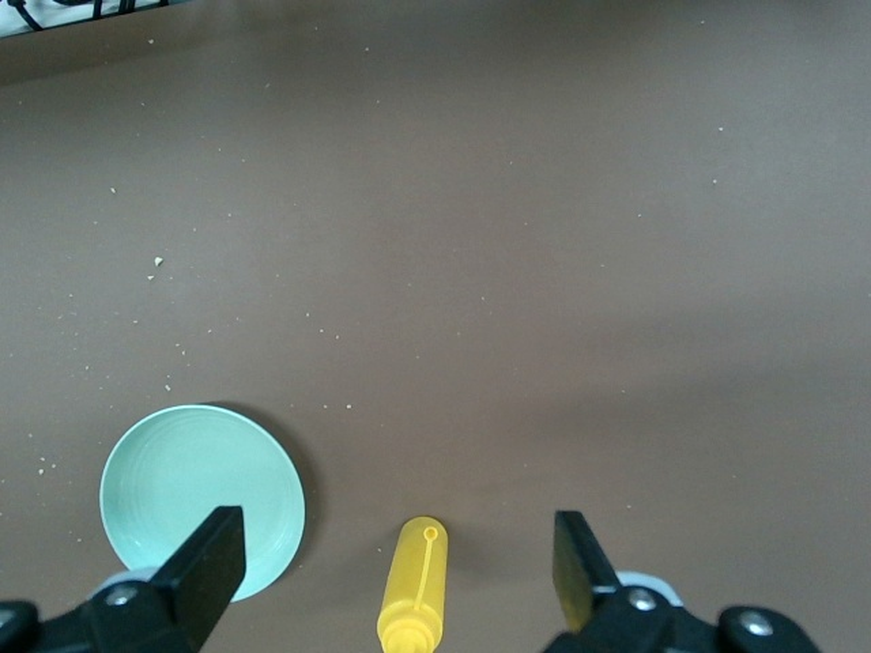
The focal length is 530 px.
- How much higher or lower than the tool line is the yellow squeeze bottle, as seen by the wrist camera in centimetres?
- 16.6 centimetres down
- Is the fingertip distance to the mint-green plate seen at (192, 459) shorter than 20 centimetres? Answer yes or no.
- no
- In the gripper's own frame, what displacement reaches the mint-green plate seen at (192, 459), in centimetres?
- 22.6 centimetres left / 10.6 centimetres down / 33.8 centimetres forward
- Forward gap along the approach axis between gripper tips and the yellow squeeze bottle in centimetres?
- 19.6 centimetres
